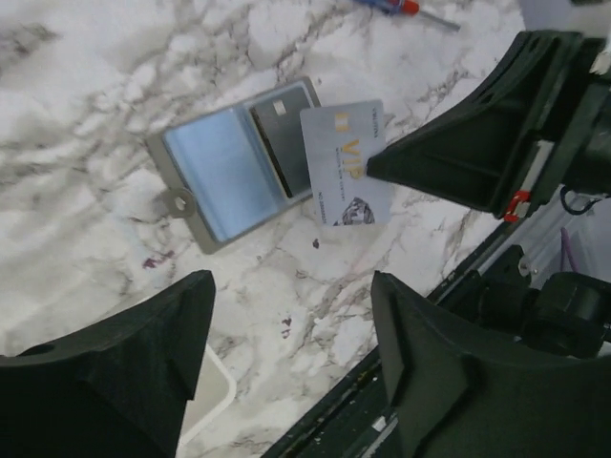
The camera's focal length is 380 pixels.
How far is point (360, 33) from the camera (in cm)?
38.2
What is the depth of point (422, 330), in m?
0.087
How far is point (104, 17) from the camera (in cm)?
26.7
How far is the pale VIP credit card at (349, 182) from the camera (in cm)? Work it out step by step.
True size ≈ 8.4 cm
Edge pixels: (340, 106), (354, 224)
Size in pixels = √((354 − 340)² + (224 − 106)²) = 119 px
Distance from the camera = focal length × true size ÷ size in pixels = 380 × 8.4 ÷ 119 = 26.8 cm
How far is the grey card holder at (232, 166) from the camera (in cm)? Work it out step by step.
True size ≈ 9.9 cm
Edge pixels: (224, 108), (266, 221)
Size in pixels = √((266 − 224)² + (221 − 108)²) = 121 px
Distance from the camera = focal length × true size ÷ size in pixels = 380 × 9.9 ÷ 121 = 31.1 cm
